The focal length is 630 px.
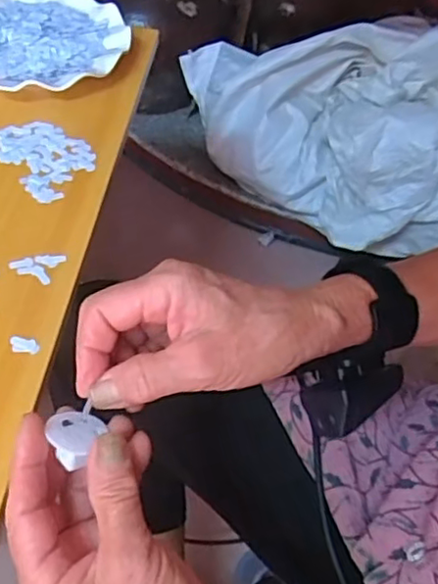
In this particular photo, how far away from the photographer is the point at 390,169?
97.7cm

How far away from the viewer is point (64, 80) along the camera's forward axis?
559 millimetres

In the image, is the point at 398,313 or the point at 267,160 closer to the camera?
the point at 398,313

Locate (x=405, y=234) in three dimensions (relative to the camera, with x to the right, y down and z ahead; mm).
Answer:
(307, -97, 1074)

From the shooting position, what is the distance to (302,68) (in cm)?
103.9

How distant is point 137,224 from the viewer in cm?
133.2

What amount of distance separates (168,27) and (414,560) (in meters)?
1.025

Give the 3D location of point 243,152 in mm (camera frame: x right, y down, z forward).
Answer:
(40, -238, 1071)

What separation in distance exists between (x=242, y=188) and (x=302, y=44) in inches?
10.46

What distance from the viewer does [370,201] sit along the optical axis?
1015 millimetres

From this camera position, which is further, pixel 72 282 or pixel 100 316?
pixel 72 282

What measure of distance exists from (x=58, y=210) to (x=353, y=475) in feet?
0.955

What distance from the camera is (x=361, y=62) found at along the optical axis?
3.511 feet

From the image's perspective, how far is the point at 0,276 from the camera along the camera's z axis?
42.9 centimetres

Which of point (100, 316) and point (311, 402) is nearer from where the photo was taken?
point (100, 316)

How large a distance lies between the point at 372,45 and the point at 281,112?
0.595ft

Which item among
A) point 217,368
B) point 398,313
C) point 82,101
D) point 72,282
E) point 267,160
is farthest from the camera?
point 267,160

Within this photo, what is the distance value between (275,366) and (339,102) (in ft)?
2.872

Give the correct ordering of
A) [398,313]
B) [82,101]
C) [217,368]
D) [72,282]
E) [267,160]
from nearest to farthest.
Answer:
1. [217,368]
2. [398,313]
3. [72,282]
4. [82,101]
5. [267,160]

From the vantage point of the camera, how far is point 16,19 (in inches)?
23.93

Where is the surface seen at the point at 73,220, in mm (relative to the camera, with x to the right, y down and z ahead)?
(-111, -54, 470)

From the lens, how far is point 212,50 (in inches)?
43.87

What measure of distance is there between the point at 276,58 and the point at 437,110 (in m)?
0.267
